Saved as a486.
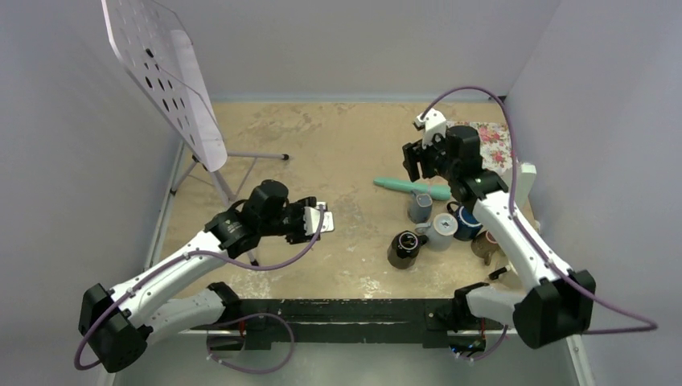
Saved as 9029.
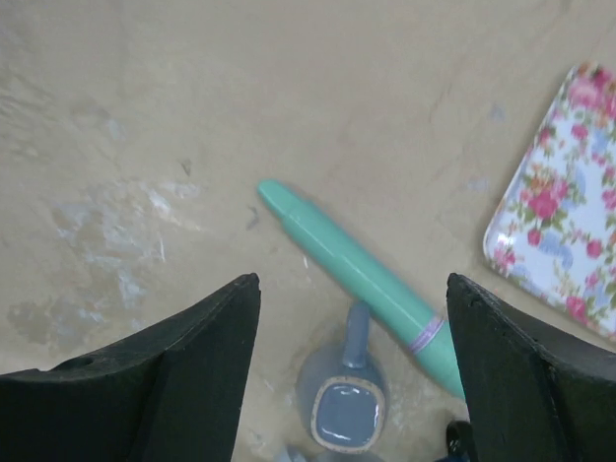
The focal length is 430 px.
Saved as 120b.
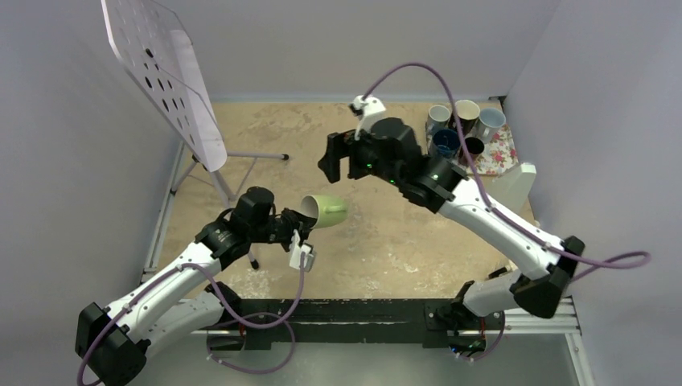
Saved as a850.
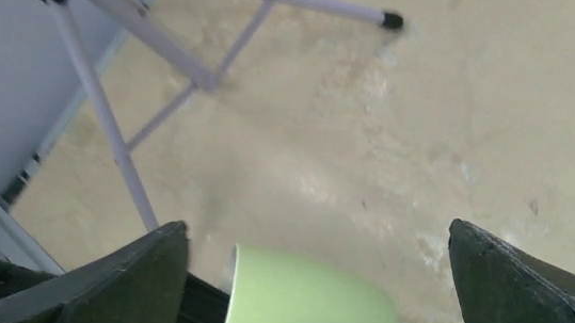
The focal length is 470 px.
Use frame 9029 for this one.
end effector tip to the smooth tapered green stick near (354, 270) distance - 0.170 m
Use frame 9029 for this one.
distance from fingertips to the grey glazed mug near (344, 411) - 0.128 m
